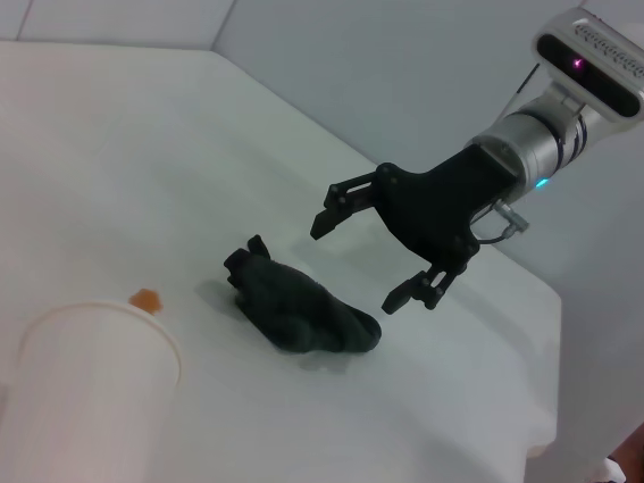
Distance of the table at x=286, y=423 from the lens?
About 16.2in.
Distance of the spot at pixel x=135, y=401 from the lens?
About 10.7in.
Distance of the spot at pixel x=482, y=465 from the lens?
About 19.4in.
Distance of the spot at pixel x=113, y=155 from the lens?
About 22.4in.
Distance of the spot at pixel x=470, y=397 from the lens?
About 22.3in.
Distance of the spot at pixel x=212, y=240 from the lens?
About 21.4in.
